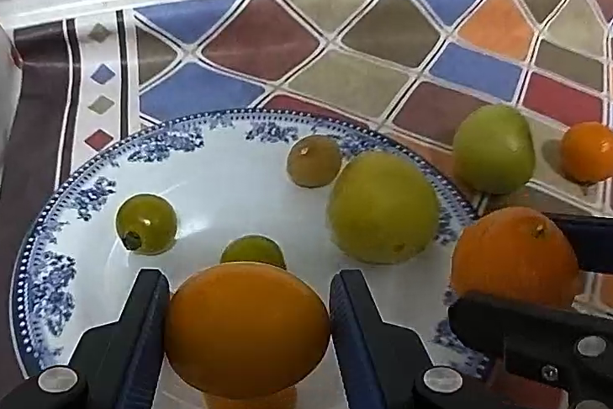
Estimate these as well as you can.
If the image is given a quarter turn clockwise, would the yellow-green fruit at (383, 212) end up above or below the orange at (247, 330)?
Below
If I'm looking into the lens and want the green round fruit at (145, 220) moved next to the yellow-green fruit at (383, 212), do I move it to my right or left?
Left
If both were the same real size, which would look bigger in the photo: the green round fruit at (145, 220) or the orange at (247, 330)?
The orange
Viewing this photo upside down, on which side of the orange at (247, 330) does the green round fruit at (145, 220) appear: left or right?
Right
